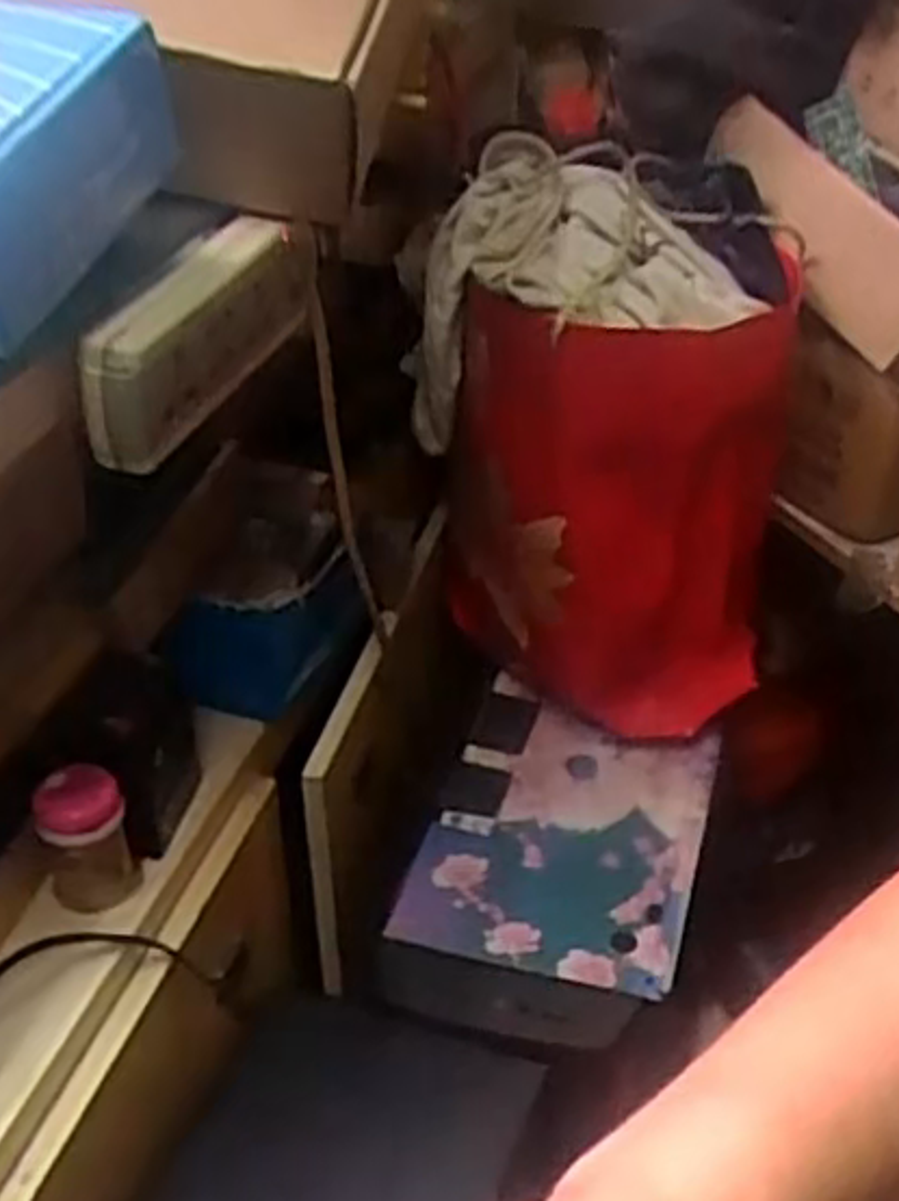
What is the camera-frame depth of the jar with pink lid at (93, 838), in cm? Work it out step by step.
Edge pixels: (64, 767), (109, 909)
Physical size across the view ~ 8.4 cm
Size in pixels = sqrt((109 - 64)**2 + (909 - 767)**2) = 149 px
Focal length ~ 1240 px
Depth = focal length * physical size / size in pixels = 1240 * 8.4 / 149 = 69.9 cm
